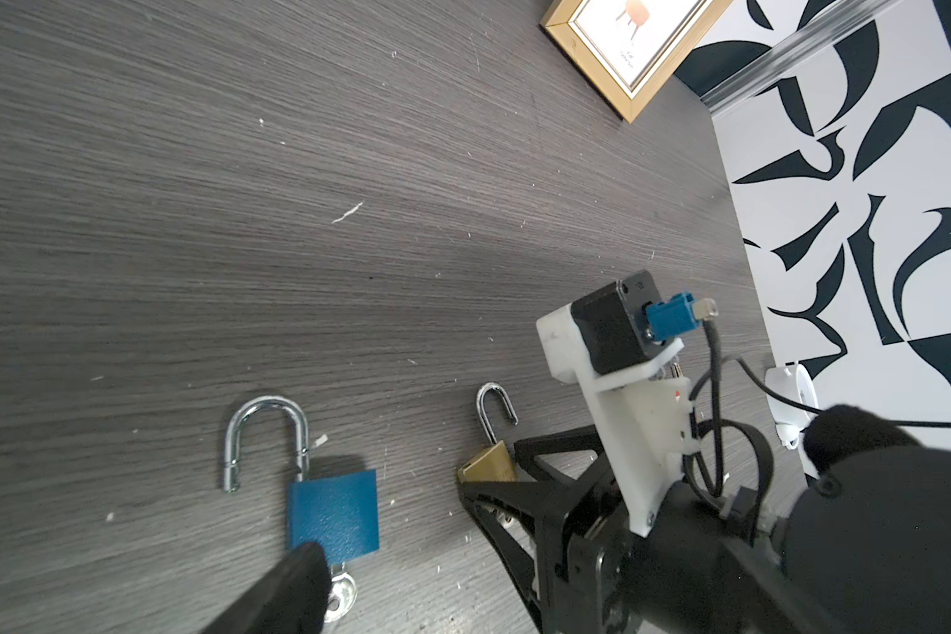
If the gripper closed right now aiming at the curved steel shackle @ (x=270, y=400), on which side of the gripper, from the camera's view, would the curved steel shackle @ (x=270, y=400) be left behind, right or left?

left

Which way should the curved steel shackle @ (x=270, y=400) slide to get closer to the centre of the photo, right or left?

right

